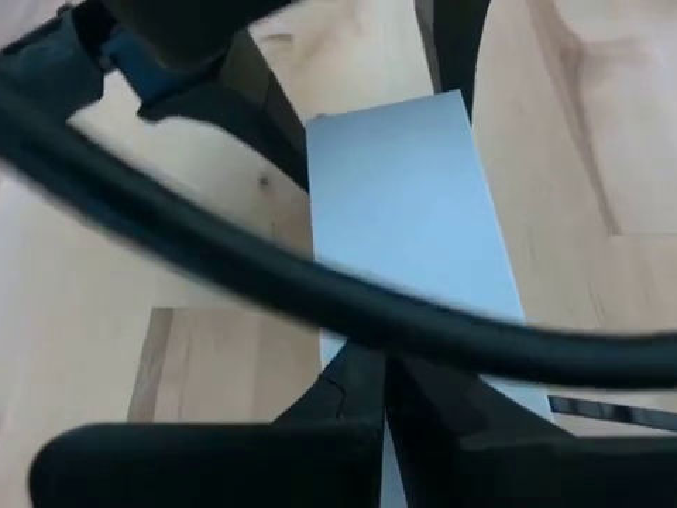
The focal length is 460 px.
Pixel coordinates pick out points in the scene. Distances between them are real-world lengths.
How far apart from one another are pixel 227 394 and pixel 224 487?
106mm

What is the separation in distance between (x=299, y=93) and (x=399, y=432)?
0.454ft

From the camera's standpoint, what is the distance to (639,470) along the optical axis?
3.6cm

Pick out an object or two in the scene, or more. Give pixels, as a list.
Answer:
- thick dark cable [308,282]

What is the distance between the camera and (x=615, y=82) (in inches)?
6.58

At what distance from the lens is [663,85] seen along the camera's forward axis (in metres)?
0.165

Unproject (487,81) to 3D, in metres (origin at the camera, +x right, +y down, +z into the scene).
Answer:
(0.057, -0.066, 0.173)

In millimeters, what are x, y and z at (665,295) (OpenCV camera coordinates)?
(98, 12, 136)

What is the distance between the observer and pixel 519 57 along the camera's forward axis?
176 millimetres

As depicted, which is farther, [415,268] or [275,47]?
[275,47]

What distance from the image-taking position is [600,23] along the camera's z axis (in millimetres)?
178

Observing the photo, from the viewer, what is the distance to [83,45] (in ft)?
0.369

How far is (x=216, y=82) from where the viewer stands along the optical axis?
121 mm

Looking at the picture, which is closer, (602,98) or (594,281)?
(594,281)

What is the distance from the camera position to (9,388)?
0.145 meters

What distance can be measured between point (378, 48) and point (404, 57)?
0.037 ft

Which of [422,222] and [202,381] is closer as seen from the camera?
[422,222]

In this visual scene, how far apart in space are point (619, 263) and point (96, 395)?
16.8 centimetres
